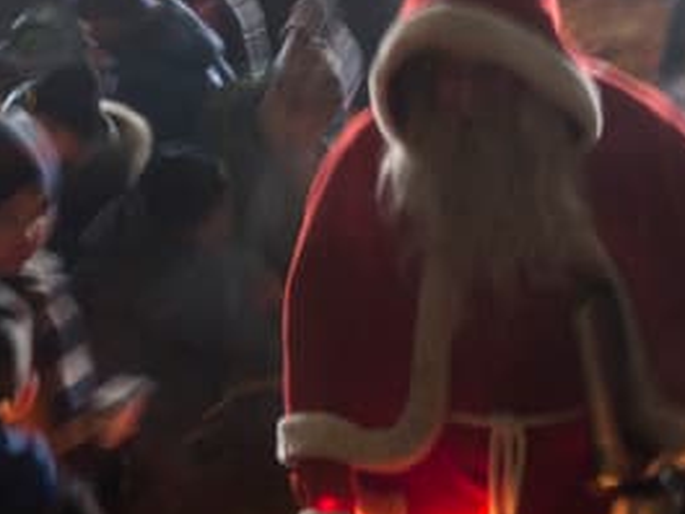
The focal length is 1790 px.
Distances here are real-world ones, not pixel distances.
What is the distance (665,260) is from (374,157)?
2.25 feet

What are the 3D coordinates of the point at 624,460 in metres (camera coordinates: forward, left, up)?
(3.78, -0.60, -0.43)

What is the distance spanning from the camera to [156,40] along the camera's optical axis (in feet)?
26.6

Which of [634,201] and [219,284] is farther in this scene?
[219,284]

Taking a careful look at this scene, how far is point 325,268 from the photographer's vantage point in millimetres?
3965

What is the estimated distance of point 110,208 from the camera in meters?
6.19

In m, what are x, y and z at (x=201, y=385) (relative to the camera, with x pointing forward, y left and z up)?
(6.08, 0.48, -0.44)

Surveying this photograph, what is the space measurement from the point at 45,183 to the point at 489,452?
5.59 ft

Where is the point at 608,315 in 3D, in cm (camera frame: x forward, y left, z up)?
(378, -56, -12)

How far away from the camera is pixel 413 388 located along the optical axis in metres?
3.83

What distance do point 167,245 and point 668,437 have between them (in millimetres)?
2570

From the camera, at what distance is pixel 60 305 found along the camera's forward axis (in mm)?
4863

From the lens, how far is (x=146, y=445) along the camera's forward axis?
6.05m

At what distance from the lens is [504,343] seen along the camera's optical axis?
3808 mm

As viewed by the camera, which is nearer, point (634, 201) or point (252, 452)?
point (634, 201)

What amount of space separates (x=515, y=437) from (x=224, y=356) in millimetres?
2356

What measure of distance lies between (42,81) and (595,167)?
295 centimetres

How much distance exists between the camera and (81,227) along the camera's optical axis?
6355mm

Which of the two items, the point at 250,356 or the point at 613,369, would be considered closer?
the point at 613,369

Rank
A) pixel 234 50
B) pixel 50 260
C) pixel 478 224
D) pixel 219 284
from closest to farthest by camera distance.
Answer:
1. pixel 478 224
2. pixel 50 260
3. pixel 219 284
4. pixel 234 50

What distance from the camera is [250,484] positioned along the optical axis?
6351 mm

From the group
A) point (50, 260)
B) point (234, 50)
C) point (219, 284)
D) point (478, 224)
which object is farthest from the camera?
point (234, 50)

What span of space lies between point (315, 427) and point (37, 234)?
1.31 meters
